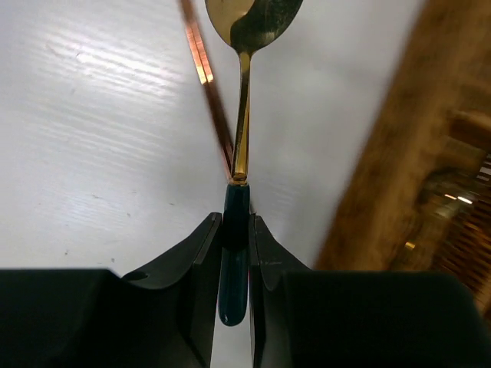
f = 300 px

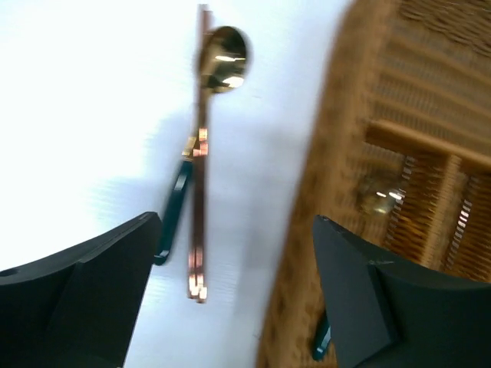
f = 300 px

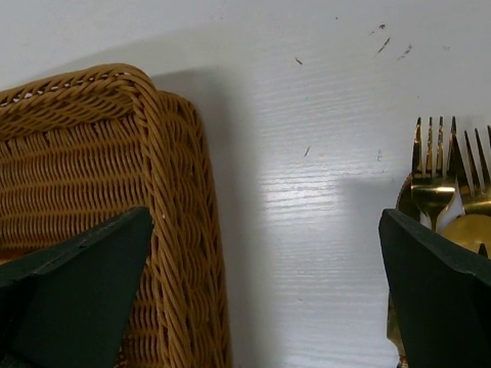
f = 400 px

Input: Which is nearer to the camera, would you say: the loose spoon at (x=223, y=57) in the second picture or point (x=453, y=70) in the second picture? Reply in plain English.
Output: Should be the loose spoon at (x=223, y=57) in the second picture.
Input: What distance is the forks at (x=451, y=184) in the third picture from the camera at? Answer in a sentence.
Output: It's roughly 21.4 cm from the lens.
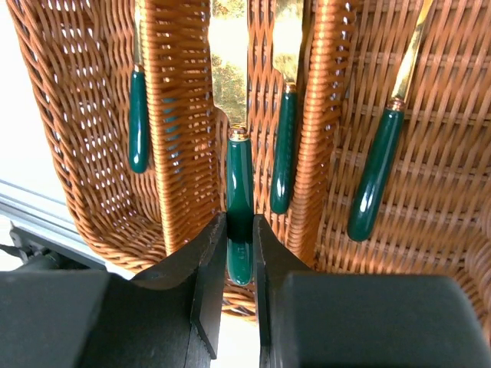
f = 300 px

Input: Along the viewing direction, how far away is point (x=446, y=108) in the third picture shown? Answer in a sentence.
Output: It's roughly 21.6 cm from the lens.
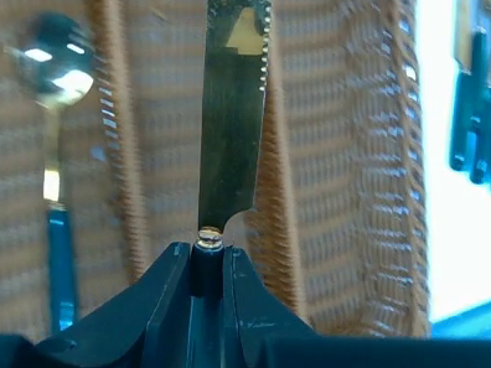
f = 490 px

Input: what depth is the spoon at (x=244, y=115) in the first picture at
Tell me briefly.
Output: Roughly 13.6 cm.
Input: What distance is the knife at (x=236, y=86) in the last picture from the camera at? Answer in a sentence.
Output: The knife at (x=236, y=86) in the last picture sits about 12.2 cm away.
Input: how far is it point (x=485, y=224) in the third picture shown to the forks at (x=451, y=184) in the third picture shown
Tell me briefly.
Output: 2.7 cm or so.
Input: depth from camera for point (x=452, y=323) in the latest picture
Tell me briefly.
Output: Roughly 44.1 cm.
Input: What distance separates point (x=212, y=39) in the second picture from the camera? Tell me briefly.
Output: Close to 21.6 cm.
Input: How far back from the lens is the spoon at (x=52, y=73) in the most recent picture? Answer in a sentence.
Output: I'd estimate 24.4 cm.
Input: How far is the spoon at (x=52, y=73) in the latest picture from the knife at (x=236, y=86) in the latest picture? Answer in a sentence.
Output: That's roughly 15.8 cm.
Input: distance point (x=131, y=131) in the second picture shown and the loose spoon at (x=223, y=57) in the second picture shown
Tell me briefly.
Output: ~8.6 cm
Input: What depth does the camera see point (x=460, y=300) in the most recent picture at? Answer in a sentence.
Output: The camera is 44.3 cm from point (x=460, y=300) in the most recent picture.
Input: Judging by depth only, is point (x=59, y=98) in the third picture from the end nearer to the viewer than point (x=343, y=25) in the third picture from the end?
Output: Nope.
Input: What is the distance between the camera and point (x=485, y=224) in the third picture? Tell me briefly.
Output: About 20.6 cm.
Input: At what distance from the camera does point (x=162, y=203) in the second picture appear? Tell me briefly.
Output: Depth: 23.4 cm.
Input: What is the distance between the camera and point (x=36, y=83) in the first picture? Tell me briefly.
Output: Approximately 18.4 cm.
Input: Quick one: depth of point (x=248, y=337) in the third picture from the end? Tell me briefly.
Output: Close to 28.6 cm.
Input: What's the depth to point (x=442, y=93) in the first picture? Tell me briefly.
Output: Roughly 16.2 cm from the viewpoint.
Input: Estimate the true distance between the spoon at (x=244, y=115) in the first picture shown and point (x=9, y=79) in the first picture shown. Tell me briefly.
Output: Approximately 15.4 cm.
